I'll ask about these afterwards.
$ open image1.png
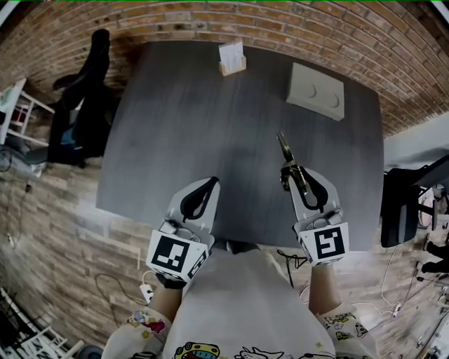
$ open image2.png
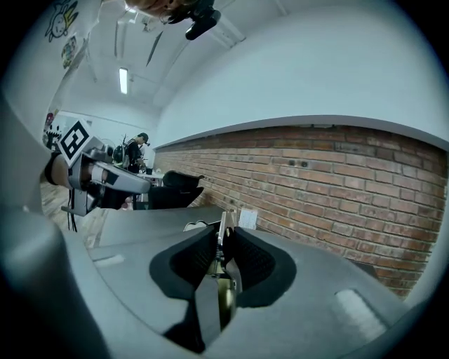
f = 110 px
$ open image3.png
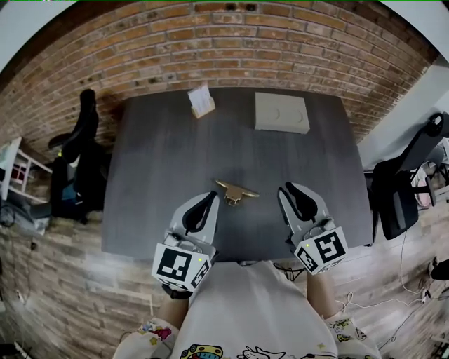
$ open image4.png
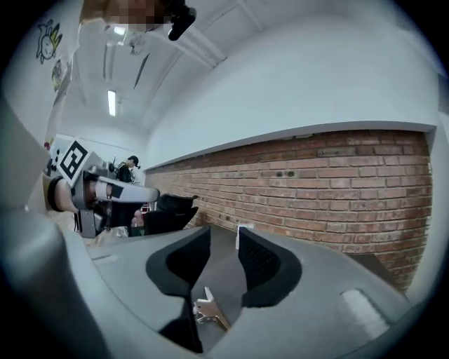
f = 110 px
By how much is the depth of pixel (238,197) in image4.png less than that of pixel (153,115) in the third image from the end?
232.2 cm

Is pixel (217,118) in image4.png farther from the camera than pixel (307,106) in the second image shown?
Yes

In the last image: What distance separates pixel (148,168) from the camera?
263.7 cm

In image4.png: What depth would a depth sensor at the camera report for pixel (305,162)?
52.5 cm

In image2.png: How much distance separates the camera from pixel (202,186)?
114.6 cm

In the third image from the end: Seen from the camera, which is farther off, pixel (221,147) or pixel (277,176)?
Pixel (221,147)

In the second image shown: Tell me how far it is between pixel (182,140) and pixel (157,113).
305.4 cm

